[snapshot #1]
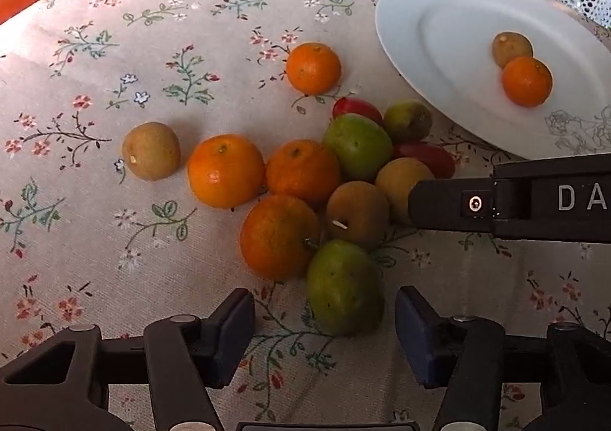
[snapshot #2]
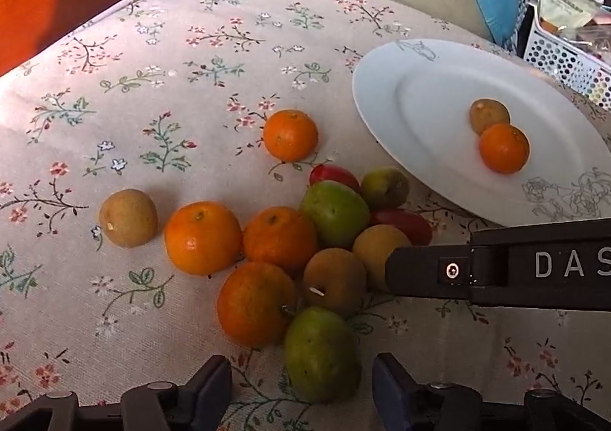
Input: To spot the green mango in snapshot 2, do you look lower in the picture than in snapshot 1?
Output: yes
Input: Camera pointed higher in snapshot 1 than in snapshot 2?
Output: no
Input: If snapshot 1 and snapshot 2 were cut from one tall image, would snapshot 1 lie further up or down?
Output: down
